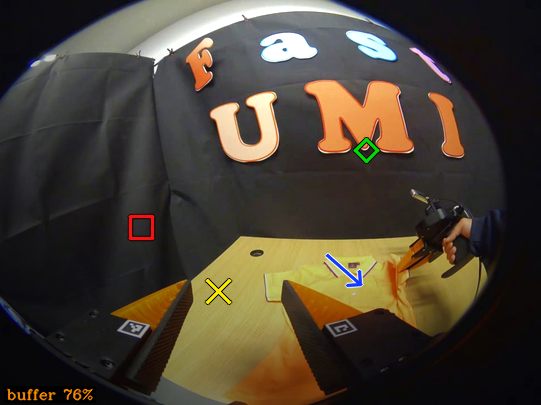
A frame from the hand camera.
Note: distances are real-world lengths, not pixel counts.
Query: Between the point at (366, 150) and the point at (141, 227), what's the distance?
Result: 0.965 meters
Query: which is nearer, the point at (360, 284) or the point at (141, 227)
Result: the point at (360, 284)
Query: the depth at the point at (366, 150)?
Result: 0.552 meters
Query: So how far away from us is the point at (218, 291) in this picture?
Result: 0.433 meters
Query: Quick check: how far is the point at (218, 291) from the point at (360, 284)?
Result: 0.394 meters
